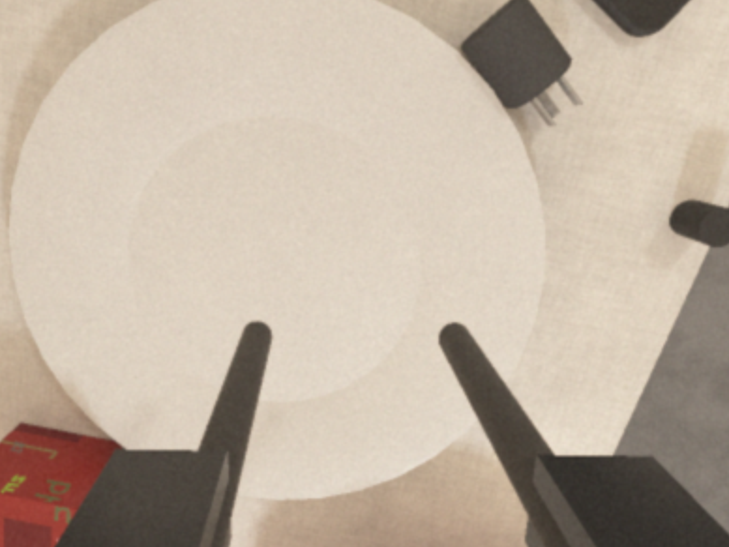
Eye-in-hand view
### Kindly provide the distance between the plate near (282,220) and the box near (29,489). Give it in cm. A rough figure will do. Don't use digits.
Eighteen centimetres.

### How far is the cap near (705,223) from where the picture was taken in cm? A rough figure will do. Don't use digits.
Twenty-four centimetres.

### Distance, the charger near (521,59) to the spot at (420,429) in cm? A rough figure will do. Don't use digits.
Eighteen centimetres.

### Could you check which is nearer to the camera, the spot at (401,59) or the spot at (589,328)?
The spot at (401,59).

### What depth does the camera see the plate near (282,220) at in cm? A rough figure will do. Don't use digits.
Twenty-six centimetres.

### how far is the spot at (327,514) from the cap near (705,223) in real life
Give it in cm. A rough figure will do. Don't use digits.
Twenty-four centimetres.

